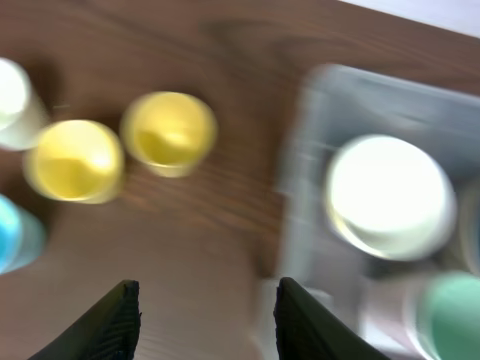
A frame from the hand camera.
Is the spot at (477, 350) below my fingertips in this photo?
yes
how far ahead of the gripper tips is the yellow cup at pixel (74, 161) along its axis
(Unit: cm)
25.8 cm
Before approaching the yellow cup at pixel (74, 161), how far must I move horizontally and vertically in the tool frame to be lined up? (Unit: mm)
left 138 mm; down 66 mm
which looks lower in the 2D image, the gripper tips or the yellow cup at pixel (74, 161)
the gripper tips
